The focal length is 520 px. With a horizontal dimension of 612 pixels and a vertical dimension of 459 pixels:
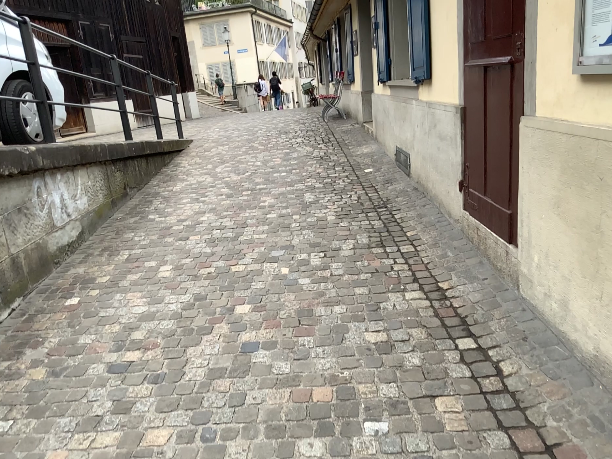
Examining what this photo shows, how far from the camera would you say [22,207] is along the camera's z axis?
3580mm

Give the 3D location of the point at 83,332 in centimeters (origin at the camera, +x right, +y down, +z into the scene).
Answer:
(-127, 59, 295)

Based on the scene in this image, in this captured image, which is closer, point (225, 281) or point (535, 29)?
point (535, 29)

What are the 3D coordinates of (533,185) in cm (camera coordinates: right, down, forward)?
(106, -20, 243)

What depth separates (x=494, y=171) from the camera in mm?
2862

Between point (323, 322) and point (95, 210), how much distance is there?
2961 mm

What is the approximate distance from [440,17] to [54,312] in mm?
3273

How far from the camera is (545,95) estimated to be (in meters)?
2.23

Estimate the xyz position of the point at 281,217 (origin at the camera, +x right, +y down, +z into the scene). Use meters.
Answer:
(-0.22, -0.11, 4.61)

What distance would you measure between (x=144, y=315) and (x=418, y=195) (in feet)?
8.69

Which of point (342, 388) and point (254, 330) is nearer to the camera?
point (342, 388)

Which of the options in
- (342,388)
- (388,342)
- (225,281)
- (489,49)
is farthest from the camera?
(225,281)

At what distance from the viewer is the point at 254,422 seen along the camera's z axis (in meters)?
2.09

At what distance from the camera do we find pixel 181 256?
3.94 m

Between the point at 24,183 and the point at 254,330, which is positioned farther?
the point at 24,183

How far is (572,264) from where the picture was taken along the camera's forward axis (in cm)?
215

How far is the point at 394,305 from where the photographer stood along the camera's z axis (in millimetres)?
2921

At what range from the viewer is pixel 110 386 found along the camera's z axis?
2.42 metres

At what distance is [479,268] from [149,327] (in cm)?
196

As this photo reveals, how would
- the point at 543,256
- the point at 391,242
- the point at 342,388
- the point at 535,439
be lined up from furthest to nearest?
1. the point at 391,242
2. the point at 543,256
3. the point at 342,388
4. the point at 535,439

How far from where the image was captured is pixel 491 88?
9.20 ft

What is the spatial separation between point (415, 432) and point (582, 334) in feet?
2.65

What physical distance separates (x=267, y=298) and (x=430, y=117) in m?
1.98
